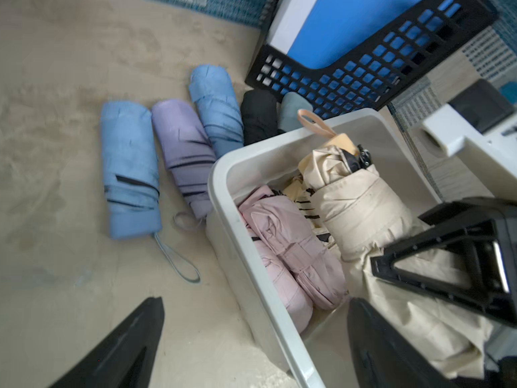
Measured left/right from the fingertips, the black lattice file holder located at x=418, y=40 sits 24.3 centimetres right.
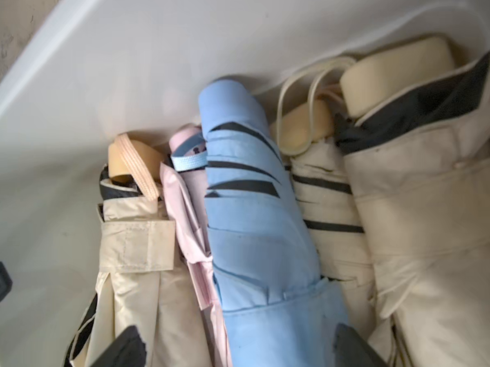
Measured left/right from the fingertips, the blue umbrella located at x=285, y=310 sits 2.0 centimetres right.
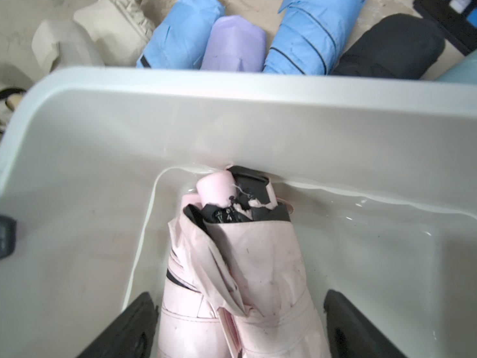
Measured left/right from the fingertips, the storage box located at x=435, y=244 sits 16.9 centimetres right.
